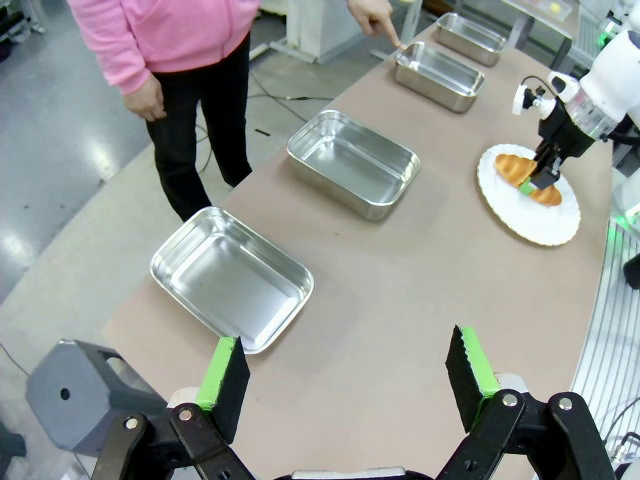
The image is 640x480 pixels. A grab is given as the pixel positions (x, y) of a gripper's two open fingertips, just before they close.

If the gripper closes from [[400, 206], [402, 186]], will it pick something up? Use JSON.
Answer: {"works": false, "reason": "finger_hits_object"}

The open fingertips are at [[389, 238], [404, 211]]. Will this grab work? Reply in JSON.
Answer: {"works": false, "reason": "misses"}

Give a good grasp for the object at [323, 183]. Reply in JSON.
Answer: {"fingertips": [[390, 189], [412, 202]]}

